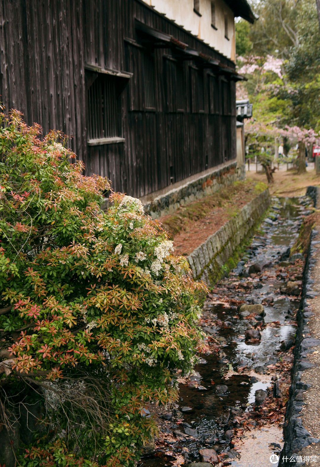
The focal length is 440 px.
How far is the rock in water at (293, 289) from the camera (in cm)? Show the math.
Edge pixels: (294, 281), (294, 295)
True span: about 31.8 cm
Span in the image = 295 - 281 = 14 px
Depth = focal length * true span / span in the image = 440 * 31.8 / 14 = 999.4 cm
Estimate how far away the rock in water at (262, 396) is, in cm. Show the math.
Edge pixels: (259, 389), (259, 405)
True span: about 20.8 cm
Span in the image = 405 - 389 = 16 px
Depth = focal length * true span / span in the image = 440 * 20.8 / 16 = 572.0 cm
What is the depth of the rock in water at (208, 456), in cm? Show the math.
Edge pixels: (198, 451), (218, 462)
True span: about 24.2 cm
Span in the image = sqrt((218 - 198)^2 + (462 - 451)^2) = 23 px
Depth = focal length * true span / span in the image = 440 * 24.2 / 23 = 463.0 cm
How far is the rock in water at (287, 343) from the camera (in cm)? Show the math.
Edge pixels: (281, 349), (294, 337)
True span: about 29.4 cm
Span in the image = sqrt((294 - 281)^2 + (349 - 337)^2) = 18 px
Depth = focal length * true span / span in the image = 440 * 29.4 / 18 = 718.7 cm
